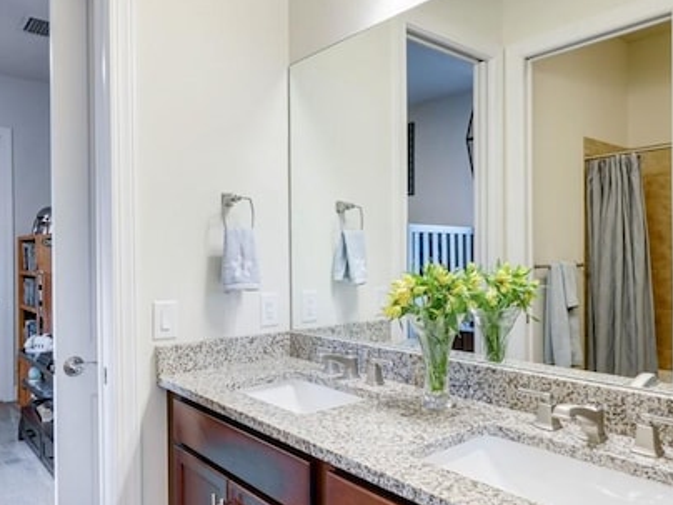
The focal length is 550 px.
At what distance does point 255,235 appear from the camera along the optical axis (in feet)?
6.56

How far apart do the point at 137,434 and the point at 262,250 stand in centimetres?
76

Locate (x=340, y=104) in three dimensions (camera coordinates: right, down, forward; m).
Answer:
(0.01, -0.55, 2.07)

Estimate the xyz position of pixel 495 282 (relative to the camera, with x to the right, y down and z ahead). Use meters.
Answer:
(0.42, 0.08, 1.48)

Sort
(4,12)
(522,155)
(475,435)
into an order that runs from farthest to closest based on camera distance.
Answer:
(4,12), (522,155), (475,435)

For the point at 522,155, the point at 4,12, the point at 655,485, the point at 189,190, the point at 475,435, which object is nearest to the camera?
the point at 655,485

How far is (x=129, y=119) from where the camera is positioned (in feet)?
5.49

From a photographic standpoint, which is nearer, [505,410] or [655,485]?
[655,485]

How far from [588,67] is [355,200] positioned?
894mm

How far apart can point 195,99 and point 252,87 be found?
0.25 meters

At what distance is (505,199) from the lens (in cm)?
156

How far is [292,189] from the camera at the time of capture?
2.12m

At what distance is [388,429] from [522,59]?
1.03m

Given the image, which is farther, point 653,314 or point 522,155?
point 522,155

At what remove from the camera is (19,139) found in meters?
4.67

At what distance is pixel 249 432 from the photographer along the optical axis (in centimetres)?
135

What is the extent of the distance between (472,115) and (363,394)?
881mm

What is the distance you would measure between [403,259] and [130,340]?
2.97 ft

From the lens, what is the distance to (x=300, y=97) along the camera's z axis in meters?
2.12

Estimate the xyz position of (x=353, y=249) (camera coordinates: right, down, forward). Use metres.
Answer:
(0.06, -0.01, 2.02)

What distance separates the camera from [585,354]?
136 cm

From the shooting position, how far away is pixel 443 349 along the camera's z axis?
1412 millimetres

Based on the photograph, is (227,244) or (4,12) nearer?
(227,244)
